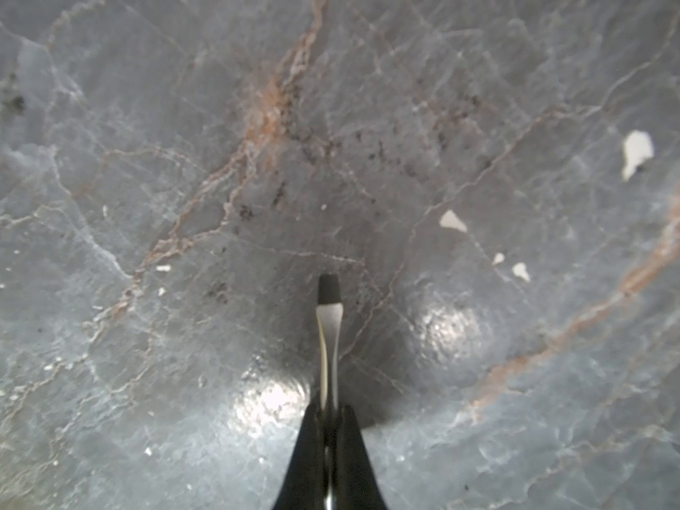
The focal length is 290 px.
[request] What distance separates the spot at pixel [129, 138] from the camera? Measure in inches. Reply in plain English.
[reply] 3.0 inches.
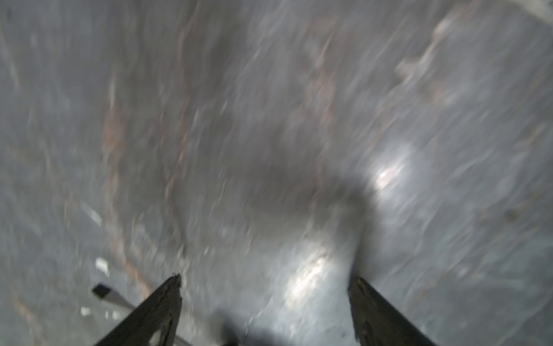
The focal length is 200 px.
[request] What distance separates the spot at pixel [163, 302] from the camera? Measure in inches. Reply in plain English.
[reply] 3.0 inches.
